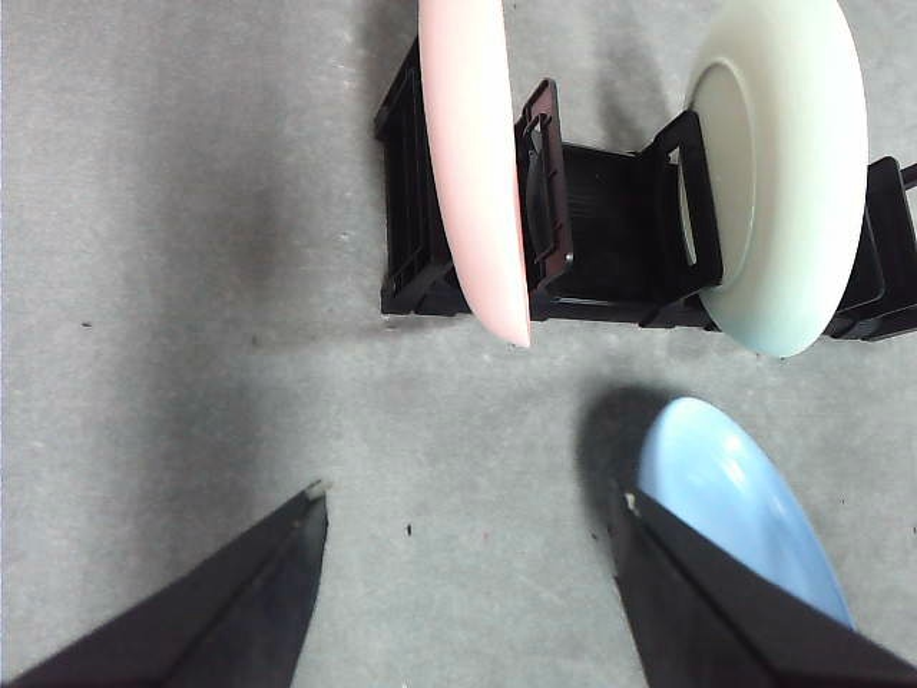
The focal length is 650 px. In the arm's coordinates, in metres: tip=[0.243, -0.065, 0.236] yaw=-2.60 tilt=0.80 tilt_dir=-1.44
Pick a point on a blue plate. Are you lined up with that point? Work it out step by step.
Blue plate: pixel (705, 469)
Going straight down, the gripper lands at: (301, 557)
Error right in the picture ≈ 0.240 m
Error up in the picture ≈ 0.055 m
Picture right, in the arm's axes = (cos(yaw), sin(yaw)) = (cos(-2.60), sin(-2.60)) = (-0.857, -0.516)
Picture up, in the arm's axes = (-sin(yaw), cos(yaw)) = (0.516, -0.857)
Move = error right * picture right + error up * picture up = 0.240 * (-0.857, -0.516) + 0.055 * (0.516, -0.857) = (-0.177, -0.171) m
New position = tip + move = (0.243, -0.065) + (-0.177, -0.171) = (0.066, -0.236) m
Distance to move = sqrt((-0.177)^2 + (-0.171)^2) = 0.246 m
Lined up (within 0.02 m)? 0.246 >= 0.02, so no
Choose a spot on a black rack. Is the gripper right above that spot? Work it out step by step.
Black rack: pixel (612, 257)
Going straight down, the gripper lands at: (301, 557)
Error right in the picture ≈ 0.175 m
Error up in the picture ≈ 0.184 m
Picture right, in the arm's axes = (cos(yaw), sin(yaw)) = (cos(-2.60), sin(-2.60)) = (-0.857, -0.516)
Picture up, in the arm's axes = (-sin(yaw), cos(yaw)) = (0.516, -0.857)
Move = error right * picture right + error up * picture up = 0.175 * (-0.857, -0.516) + 0.184 * (0.516, -0.857) = (-0.055, -0.248) m
New position = tip + move = (0.243, -0.065) + (-0.055, -0.248) = (0.188, -0.313) m
Distance to move = sqrt((-0.055)^2 + (-0.248)^2) = 0.254 m
Lined up (within 0.02 m)? 0.254 >= 0.02, so no
